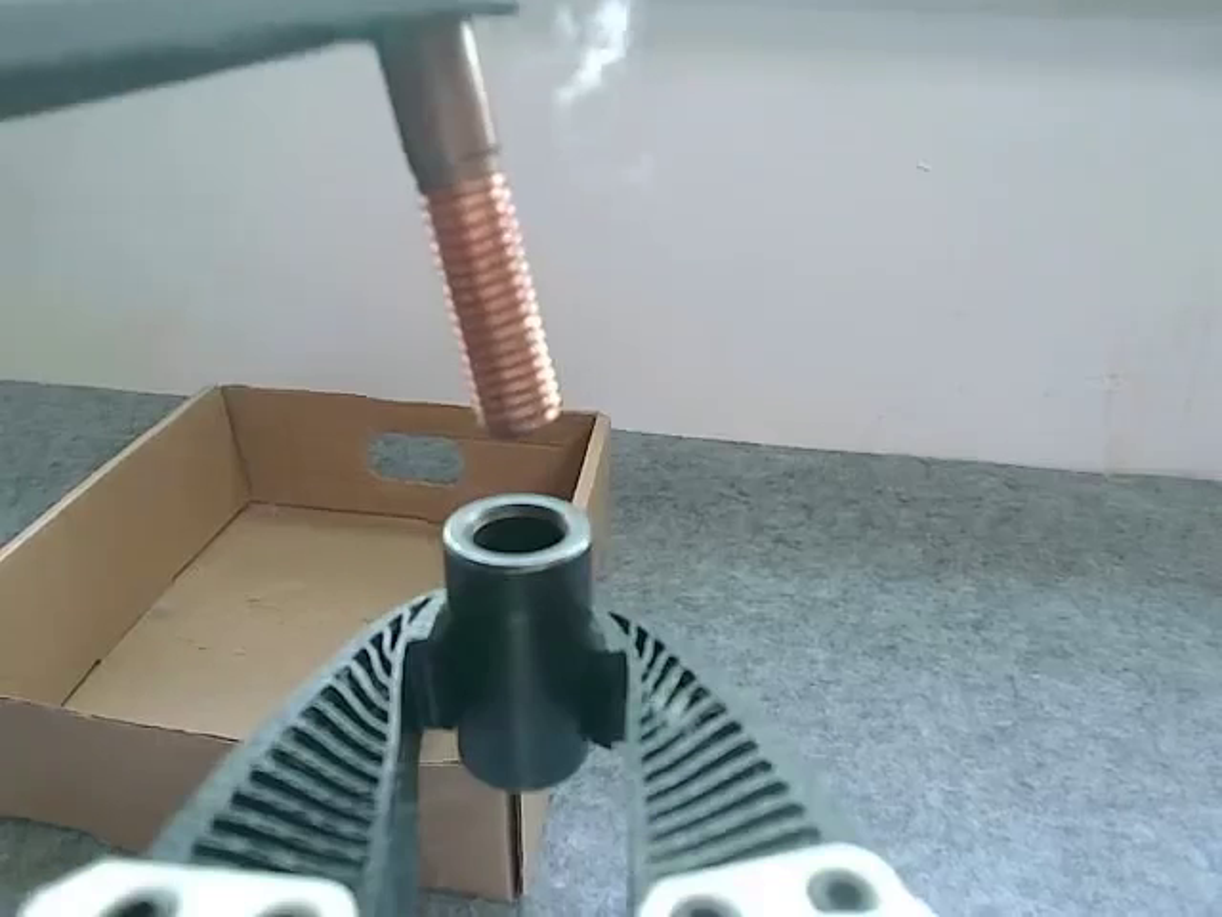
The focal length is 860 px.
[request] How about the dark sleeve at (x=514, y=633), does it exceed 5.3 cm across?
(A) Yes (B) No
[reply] B
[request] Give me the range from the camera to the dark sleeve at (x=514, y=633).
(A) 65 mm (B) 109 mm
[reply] B
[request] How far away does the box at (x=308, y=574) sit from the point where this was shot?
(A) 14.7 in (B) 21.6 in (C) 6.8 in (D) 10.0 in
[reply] A
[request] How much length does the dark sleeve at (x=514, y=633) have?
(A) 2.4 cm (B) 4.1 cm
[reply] B
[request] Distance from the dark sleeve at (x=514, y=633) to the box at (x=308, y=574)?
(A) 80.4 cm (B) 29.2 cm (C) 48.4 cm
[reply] B
